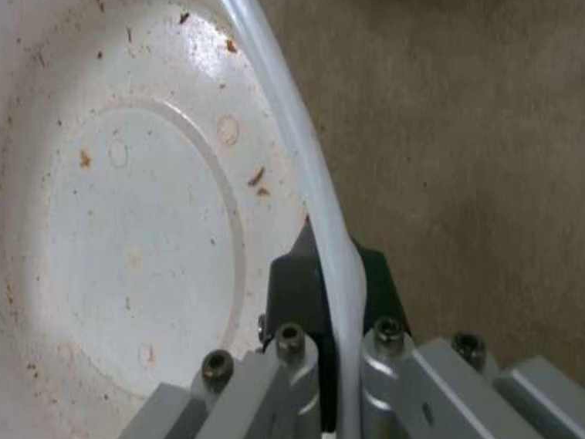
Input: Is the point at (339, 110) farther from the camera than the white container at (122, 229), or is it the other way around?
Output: The point at (339, 110).
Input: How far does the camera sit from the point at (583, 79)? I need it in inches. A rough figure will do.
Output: Approximately 22 inches.
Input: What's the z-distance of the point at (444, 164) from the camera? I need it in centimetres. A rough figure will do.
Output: Approximately 66 centimetres.
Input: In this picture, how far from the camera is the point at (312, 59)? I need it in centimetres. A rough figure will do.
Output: Approximately 74 centimetres.
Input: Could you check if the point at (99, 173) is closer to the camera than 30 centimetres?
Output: Yes.
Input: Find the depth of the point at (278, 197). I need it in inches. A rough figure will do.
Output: Approximately 7 inches.
